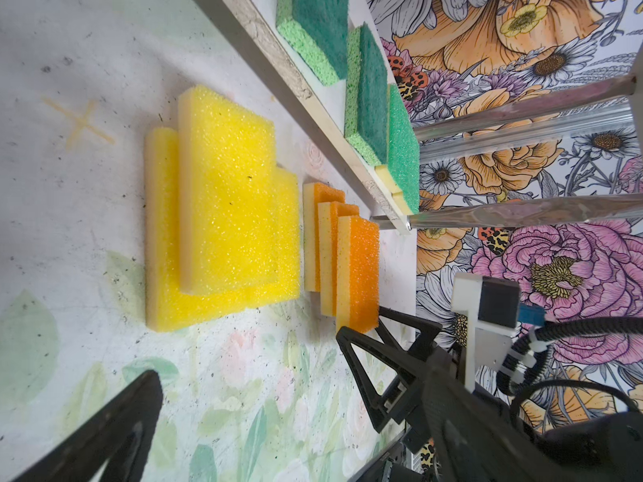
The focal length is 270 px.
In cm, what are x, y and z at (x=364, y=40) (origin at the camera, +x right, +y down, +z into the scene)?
(4.1, -18.6, 26.8)

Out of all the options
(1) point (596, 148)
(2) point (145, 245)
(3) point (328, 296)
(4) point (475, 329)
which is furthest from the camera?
(1) point (596, 148)

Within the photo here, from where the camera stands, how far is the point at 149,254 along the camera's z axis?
15.5cm

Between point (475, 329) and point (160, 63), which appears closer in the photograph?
point (160, 63)

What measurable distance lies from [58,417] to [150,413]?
8.7 cm

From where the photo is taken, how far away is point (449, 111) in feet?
2.53

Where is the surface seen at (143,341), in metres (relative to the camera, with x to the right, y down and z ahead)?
(-0.109, 0.057, 0.157)

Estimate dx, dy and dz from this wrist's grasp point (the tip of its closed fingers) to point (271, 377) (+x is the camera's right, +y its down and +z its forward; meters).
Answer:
(-0.038, 0.074, 0.163)

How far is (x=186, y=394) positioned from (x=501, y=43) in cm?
77.3

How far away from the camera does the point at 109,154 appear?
14.2cm

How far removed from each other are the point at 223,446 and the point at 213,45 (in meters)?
0.30

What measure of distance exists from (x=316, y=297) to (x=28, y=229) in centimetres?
26.4

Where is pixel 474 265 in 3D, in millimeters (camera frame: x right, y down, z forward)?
(419, 63, 803)

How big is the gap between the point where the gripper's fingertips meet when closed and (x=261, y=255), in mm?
104

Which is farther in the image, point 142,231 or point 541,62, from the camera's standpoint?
point 541,62

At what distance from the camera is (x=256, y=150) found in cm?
18.5

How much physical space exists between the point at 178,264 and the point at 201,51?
0.515ft

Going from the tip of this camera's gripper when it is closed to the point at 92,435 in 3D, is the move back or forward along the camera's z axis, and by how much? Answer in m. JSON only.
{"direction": "back", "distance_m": 0.033}

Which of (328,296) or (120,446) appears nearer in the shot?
(120,446)

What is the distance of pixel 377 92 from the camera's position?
0.28 meters

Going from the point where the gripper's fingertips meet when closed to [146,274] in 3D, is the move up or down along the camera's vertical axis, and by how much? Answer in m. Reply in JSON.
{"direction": "up", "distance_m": 0.028}

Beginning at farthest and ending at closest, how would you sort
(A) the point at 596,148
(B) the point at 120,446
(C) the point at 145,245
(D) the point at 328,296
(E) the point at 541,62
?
(A) the point at 596,148 > (E) the point at 541,62 > (D) the point at 328,296 > (C) the point at 145,245 > (B) the point at 120,446

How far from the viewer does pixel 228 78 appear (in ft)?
0.72

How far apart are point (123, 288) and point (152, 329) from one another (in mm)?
28

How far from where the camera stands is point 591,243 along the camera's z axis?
0.70 m

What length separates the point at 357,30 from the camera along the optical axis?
0.27 metres

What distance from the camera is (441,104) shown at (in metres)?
0.75
